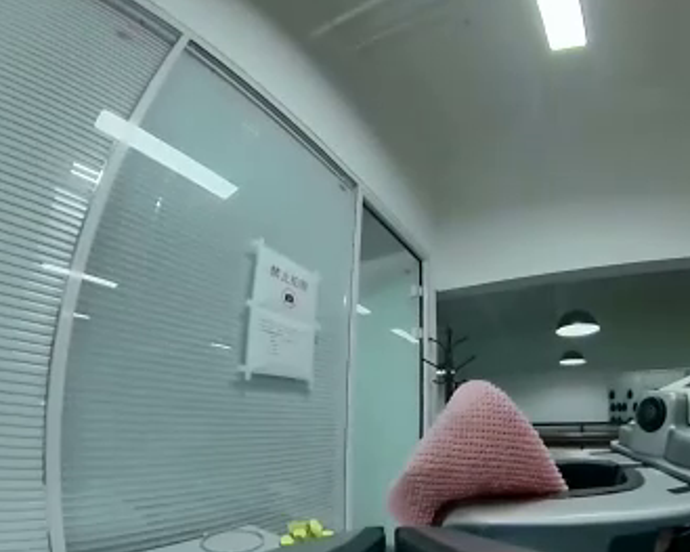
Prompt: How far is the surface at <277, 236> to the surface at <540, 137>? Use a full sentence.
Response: The straight-line distance between the surface at <277, 236> and the surface at <540, 137> is 237 centimeters.

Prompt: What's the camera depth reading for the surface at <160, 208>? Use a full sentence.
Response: The camera sees the surface at <160, 208> at a depth of 87 centimeters.

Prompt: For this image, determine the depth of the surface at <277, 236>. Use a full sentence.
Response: The camera is separated from the surface at <277, 236> by 121 centimeters.

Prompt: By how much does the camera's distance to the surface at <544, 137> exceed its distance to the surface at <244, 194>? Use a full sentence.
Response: Along the optical axis, the surface at <544, 137> is offset behind the surface at <244, 194> by 124 centimeters.

